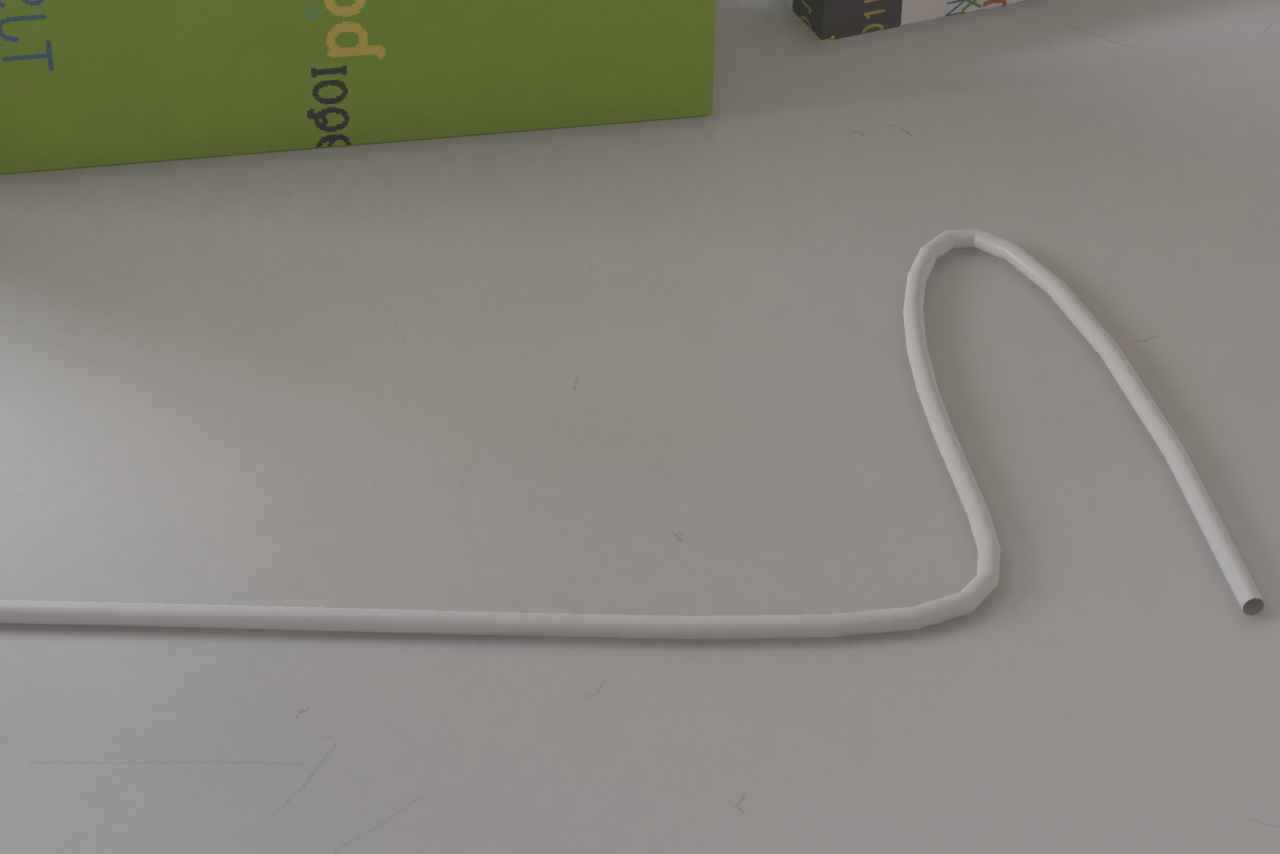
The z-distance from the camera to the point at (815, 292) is 47.4 centimeters.
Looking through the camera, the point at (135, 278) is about 47.5 centimeters away.
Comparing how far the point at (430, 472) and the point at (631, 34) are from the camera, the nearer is the point at (430, 472).
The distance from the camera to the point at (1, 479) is 42.9 centimeters.
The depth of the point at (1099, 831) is 37.1 centimeters.
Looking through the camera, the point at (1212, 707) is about 39.1 centimeters away.
